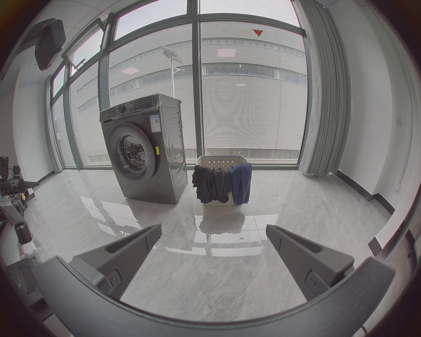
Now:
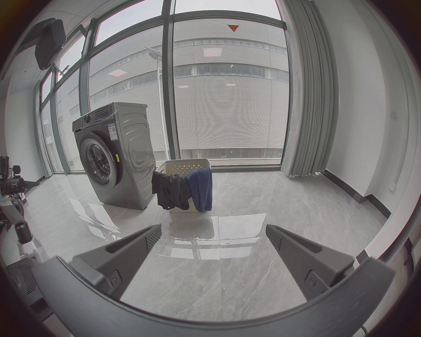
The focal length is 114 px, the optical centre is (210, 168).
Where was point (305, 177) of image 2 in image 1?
[320, 176]
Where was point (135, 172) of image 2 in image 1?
[172, 166]
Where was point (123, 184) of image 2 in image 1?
[158, 178]
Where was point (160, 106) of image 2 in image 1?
[188, 103]
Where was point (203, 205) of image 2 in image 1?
[244, 198]
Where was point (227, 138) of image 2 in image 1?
[251, 137]
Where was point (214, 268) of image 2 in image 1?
[259, 255]
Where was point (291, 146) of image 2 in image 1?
[309, 147]
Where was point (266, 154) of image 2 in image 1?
[285, 154]
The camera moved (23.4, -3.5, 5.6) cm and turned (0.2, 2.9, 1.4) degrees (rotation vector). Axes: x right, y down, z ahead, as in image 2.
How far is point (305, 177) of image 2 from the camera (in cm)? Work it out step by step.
Same point in image 1: (320, 176)
Lens distortion: too large to triangulate
Depth ~ 122.7 cm
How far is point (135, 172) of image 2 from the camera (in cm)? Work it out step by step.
Same point in image 1: (172, 166)
Lens distortion: too large to triangulate
Depth ~ 76.0 cm
